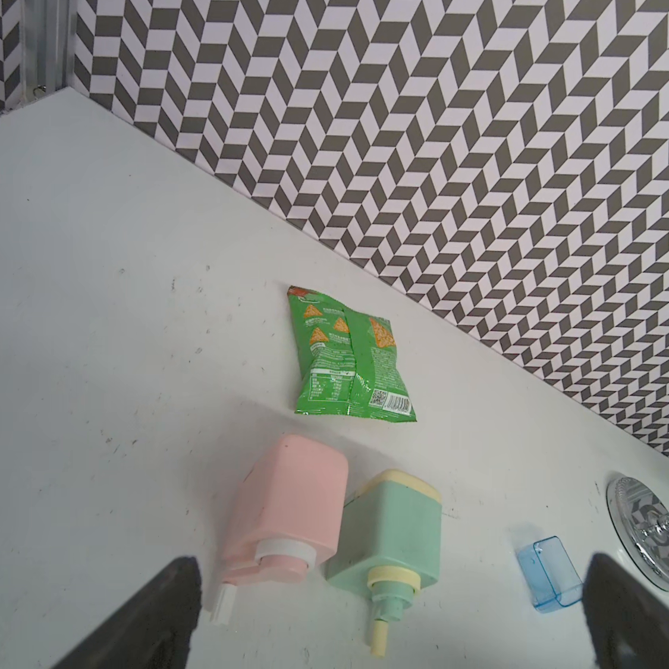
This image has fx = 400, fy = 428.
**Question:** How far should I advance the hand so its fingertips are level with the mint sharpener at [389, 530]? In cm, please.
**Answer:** 12

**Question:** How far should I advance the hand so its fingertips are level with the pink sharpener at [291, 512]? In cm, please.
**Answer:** 11

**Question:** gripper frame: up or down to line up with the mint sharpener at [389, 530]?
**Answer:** down

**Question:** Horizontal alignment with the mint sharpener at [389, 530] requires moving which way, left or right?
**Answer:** right

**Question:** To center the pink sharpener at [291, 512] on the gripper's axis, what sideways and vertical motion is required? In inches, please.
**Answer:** left 2 / down 4

